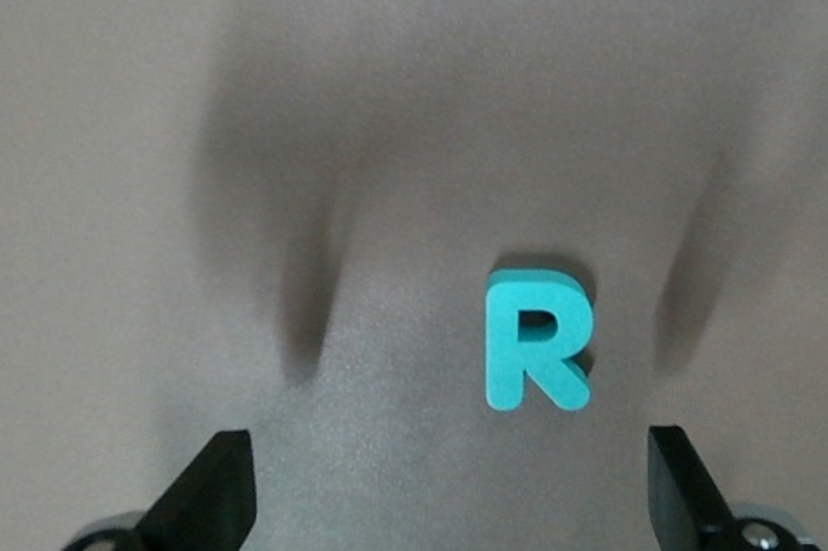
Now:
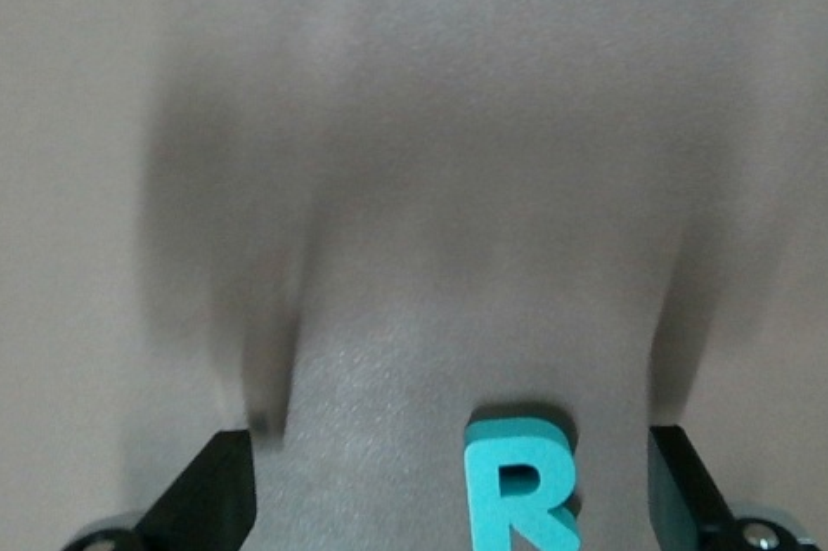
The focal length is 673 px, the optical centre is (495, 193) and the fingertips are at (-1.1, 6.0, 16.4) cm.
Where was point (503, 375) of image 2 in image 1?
[529, 224]
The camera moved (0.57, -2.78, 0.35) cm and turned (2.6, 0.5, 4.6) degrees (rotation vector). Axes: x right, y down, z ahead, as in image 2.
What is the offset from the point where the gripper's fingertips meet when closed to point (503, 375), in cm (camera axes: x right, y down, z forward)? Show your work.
Same point in image 1: (529, 224)
Lens distortion: small
Corrected for the turn = (529, 224) rotated by (-2.6, -0.5, -4.6) degrees = (527, 252)
Disparity in y = 252 - 375 = -123 px
Pixels from centre = 252 - 193 = 59 px
Depth = (focal length × move down - pixels from centre × move ahead) / disparity = (673 × (-2.78) - 59 × 0.35) / (-123) = (-1870.94 - 20.65) / (-123) = -1891.59 / (-123) = 15.4 cm
Right of the camera = (x - centre x) × depth / focal length = (503 - 495) × 15.4 / 673 = 0.2 cm
Down from the camera = (y - centre y) × depth / focal length = (375 - 193) × 15.4 / 673 = 4.2 cm
From the fingertips = (right, down, depth) - fingertips = (0.2, 4.2, 15.4) - (-1.1, 6.0, 16.4) = (1.3, -1.8, -1.0) cm
Between the fingers? no
